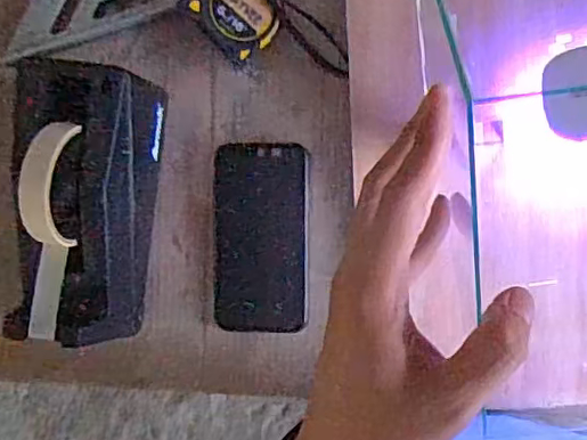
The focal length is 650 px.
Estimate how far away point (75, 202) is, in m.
0.445
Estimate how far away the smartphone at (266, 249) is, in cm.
53.5
